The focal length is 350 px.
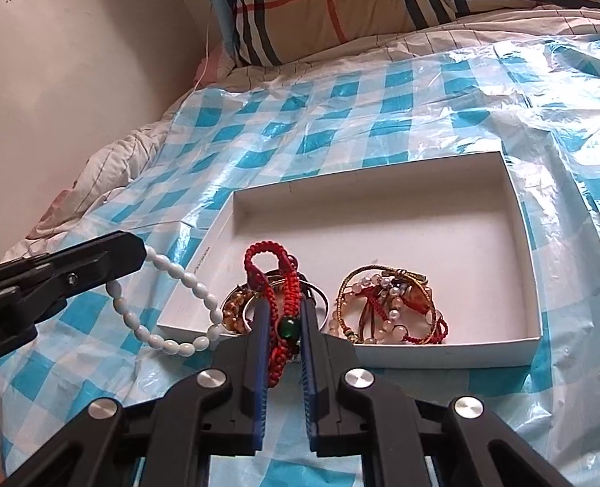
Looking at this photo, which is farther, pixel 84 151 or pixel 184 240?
pixel 84 151

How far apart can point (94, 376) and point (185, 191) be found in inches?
12.47

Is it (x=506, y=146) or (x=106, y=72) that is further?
(x=106, y=72)

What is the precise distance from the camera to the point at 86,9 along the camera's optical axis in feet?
2.44

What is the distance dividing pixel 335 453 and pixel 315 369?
0.076ft

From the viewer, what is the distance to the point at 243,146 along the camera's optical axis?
590 millimetres

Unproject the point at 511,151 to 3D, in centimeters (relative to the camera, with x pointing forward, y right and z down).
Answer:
(31.0, 22.2, -9.2)

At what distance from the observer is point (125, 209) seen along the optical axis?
57.7 centimetres

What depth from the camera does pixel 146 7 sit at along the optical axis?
0.94 metres

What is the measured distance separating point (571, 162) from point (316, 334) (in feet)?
0.95

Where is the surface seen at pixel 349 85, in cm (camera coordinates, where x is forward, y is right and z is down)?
(65.7, 10.4, -32.0)

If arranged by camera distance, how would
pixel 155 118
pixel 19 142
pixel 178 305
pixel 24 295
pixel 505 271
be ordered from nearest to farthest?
pixel 24 295 → pixel 505 271 → pixel 178 305 → pixel 19 142 → pixel 155 118

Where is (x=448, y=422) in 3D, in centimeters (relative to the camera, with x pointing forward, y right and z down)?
(6.7, 3.4, 4.1)

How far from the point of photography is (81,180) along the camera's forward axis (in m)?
0.62

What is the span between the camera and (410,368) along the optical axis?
0.678 ft

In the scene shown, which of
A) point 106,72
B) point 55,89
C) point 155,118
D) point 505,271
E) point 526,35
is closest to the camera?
point 505,271

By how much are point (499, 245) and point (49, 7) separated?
1168 mm

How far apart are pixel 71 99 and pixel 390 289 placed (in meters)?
0.96

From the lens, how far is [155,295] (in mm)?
364

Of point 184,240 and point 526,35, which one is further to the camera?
point 526,35

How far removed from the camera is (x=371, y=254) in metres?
0.29

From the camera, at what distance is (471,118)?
394mm

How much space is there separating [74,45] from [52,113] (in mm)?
229
